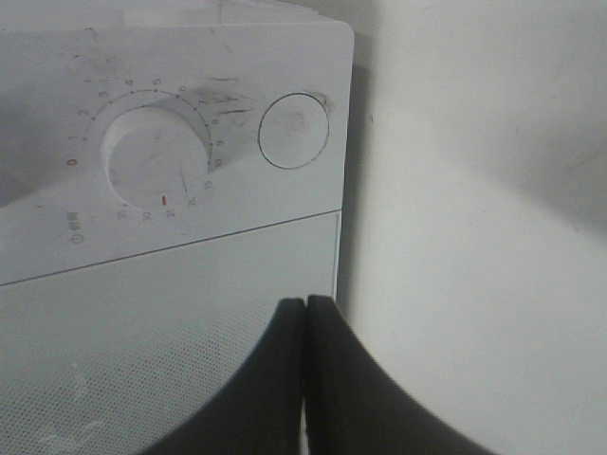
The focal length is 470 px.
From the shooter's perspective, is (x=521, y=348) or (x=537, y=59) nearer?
(x=537, y=59)

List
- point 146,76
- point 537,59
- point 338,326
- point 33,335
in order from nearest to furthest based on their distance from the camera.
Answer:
point 338,326 < point 537,59 < point 146,76 < point 33,335

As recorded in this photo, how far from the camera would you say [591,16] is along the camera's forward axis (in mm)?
134

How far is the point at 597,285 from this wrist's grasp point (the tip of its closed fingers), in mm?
94

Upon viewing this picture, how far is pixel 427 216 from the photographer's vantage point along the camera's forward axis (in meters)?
0.214

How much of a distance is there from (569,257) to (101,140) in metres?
0.169

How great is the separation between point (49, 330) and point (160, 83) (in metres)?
0.115

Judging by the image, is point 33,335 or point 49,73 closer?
point 49,73

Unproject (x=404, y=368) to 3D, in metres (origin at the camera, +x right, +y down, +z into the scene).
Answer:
(0.054, 0.085, 0.254)

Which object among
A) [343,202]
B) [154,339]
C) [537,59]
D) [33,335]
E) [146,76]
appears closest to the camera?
[537,59]

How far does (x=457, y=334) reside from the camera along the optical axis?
211 mm

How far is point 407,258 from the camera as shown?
9.21 inches

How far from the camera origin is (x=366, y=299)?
0.909 feet

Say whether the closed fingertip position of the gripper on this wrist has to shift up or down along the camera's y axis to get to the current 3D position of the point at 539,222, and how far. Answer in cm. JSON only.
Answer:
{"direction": "up", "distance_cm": 2.7}

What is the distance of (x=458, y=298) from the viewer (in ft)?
0.673

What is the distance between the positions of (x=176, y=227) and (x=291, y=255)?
0.064 meters

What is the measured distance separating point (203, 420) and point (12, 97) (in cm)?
14.2

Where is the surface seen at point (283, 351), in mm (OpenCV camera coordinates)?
(-4, 27, 89)

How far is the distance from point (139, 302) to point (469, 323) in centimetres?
14.6

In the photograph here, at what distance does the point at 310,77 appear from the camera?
0.208 metres

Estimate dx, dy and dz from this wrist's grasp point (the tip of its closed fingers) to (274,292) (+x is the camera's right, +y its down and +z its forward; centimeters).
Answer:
(-1.6, 1.3, 13.1)

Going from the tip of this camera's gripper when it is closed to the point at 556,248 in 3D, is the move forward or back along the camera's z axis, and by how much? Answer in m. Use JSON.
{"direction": "forward", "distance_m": 0.038}

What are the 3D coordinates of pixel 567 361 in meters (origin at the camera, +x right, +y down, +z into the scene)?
(0.089, 0.051, 0.162)

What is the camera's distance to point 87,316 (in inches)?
8.20

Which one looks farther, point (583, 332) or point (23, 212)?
point (23, 212)

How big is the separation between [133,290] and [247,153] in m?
0.080

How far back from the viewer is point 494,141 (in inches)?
6.80
